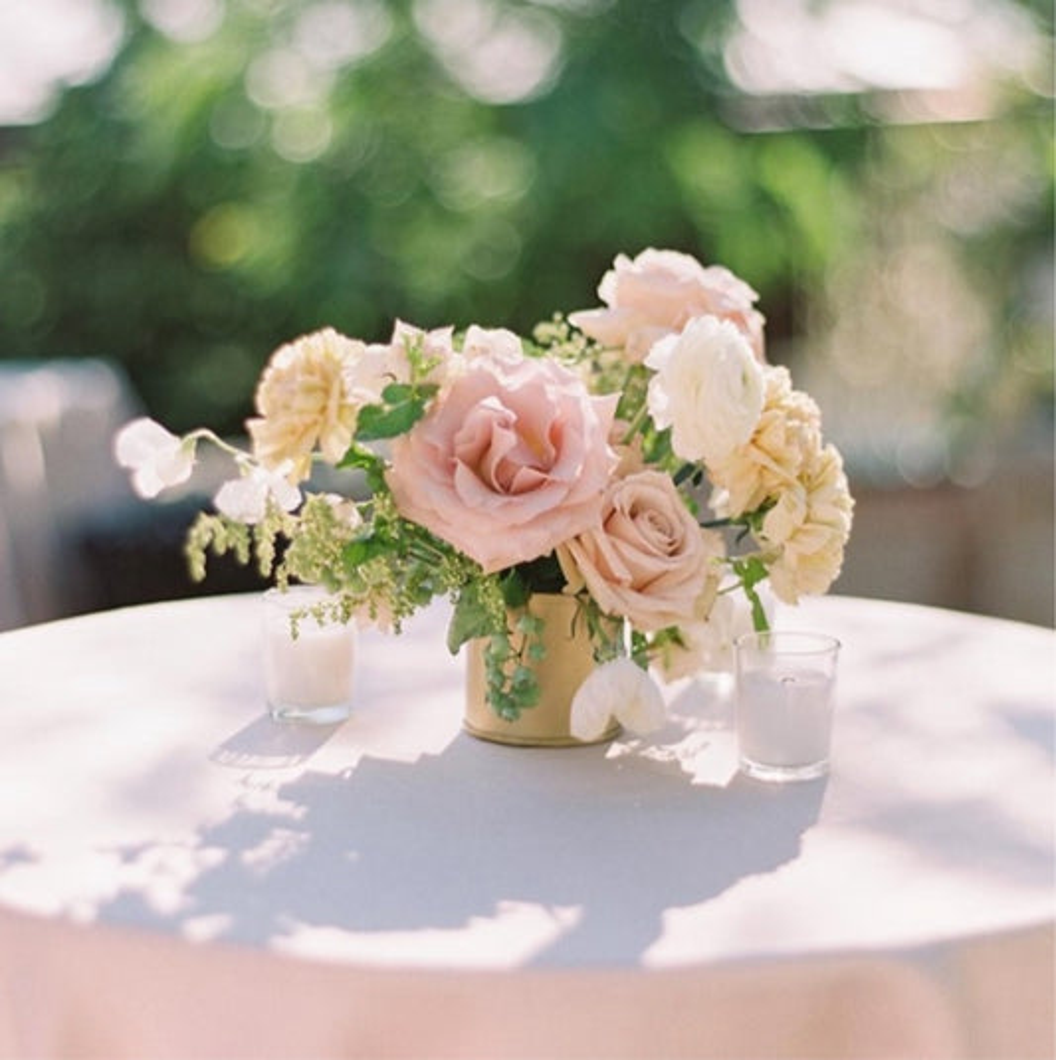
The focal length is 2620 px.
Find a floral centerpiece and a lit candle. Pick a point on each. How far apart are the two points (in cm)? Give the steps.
Floral centerpiece: pixel (537, 482), depth ≈ 116.5 cm
Lit candle: pixel (306, 658), depth ≈ 130.3 cm
Offset in the image plane ≈ 14.3 cm
Depth offset = 130.3 − 116.5 = 13.8 cm
Distance = √(offset in the image plane² + depth offset²) = √(14.3² + 13.8²) = 19.9 cm
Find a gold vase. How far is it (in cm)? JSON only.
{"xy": [549, 678], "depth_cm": 125.4}
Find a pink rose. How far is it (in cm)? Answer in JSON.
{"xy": [506, 460], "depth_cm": 116.5}
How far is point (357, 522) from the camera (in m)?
1.219
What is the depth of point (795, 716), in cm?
121.7
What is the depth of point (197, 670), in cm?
142.9
